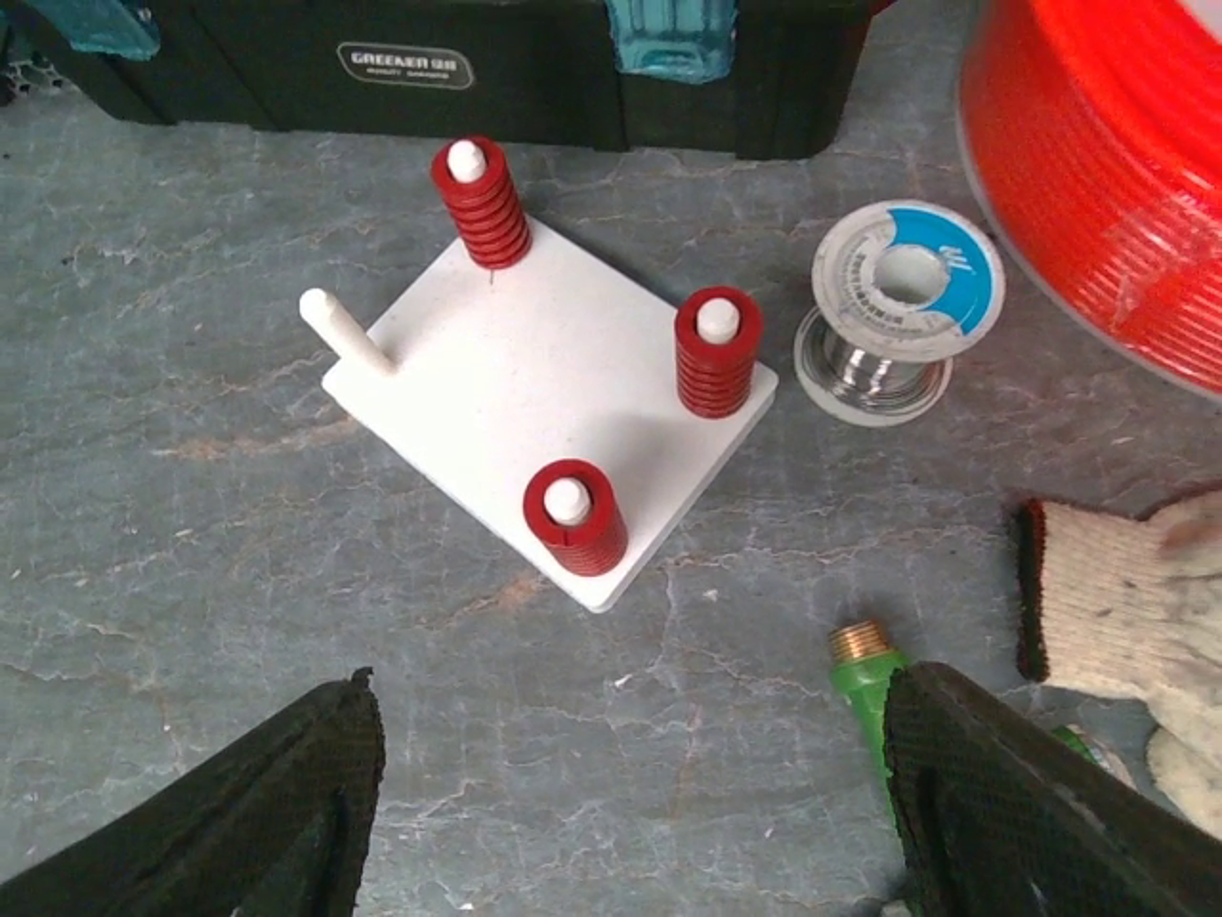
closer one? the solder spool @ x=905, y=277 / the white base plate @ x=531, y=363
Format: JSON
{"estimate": "solder spool"}
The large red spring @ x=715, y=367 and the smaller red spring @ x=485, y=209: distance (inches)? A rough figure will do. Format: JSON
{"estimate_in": 5}
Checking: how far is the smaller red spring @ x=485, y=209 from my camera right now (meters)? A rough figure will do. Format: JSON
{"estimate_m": 0.29}
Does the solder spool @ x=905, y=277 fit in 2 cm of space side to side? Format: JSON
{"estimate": false}
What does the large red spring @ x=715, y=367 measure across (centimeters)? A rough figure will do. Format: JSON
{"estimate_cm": 3}
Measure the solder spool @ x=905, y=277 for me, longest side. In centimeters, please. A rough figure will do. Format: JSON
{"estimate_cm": 9}
